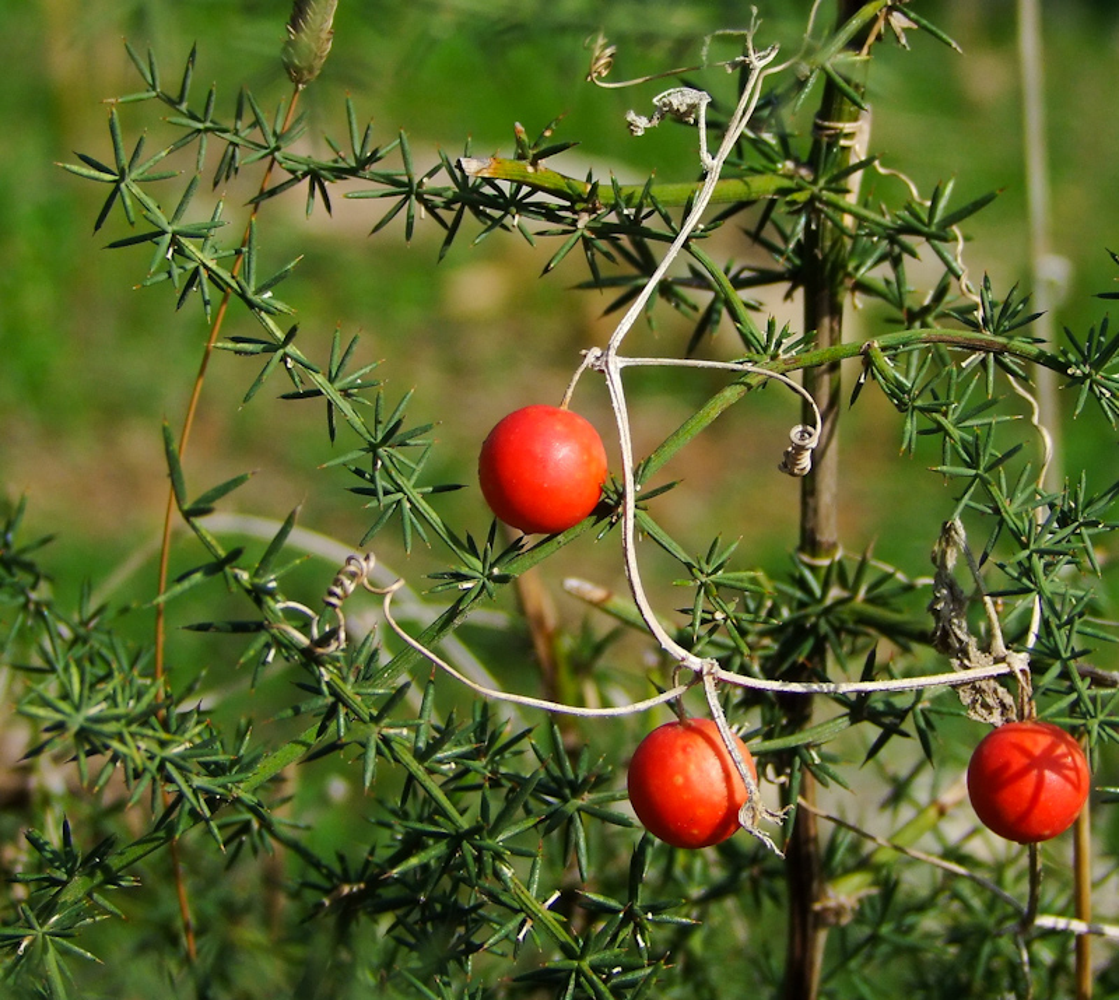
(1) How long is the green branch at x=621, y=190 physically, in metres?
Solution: 0.026 metres or so.
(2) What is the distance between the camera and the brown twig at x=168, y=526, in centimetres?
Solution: Approximately 15.2 centimetres.
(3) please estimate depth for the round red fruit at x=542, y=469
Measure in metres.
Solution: Estimated at 0.134 metres.
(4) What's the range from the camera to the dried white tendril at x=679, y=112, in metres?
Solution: The depth is 0.144 metres.
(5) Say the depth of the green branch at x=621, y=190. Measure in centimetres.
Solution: Somewhere near 14.7 centimetres.
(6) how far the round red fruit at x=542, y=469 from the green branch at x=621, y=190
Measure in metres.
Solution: Around 0.027 metres, point to point.
